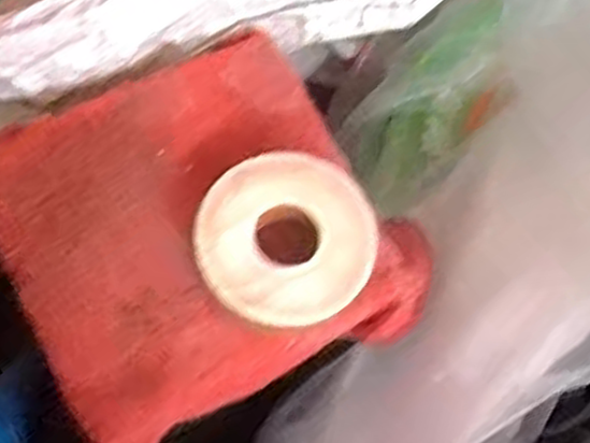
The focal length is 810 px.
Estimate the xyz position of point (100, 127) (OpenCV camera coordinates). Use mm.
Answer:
(-117, -57, 486)

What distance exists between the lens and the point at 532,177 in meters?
0.590

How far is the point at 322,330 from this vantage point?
0.470 m

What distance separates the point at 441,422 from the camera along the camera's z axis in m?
0.482

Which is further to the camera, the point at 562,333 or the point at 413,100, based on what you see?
the point at 413,100

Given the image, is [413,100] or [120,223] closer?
[120,223]

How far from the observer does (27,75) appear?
0.509m

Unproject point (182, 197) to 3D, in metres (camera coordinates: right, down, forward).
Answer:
(-0.067, -0.014, 0.479)

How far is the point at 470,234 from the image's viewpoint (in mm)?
602

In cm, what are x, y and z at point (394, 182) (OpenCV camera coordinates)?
(8.4, -3.3, 67.8)

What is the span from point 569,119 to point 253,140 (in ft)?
0.775

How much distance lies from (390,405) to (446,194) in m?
0.188

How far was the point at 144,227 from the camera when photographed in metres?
0.472

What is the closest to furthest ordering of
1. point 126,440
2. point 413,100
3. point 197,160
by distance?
point 126,440
point 197,160
point 413,100

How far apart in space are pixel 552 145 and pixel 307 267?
0.798 ft

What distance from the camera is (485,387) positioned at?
48.3 centimetres

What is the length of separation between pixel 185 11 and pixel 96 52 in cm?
6.2

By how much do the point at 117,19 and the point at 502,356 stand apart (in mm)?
312

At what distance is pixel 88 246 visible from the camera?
46.5cm

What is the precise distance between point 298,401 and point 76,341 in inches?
6.99

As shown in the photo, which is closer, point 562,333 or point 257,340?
point 257,340

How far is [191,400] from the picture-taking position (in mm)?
449

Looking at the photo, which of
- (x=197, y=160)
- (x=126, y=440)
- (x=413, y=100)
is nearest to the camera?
(x=126, y=440)
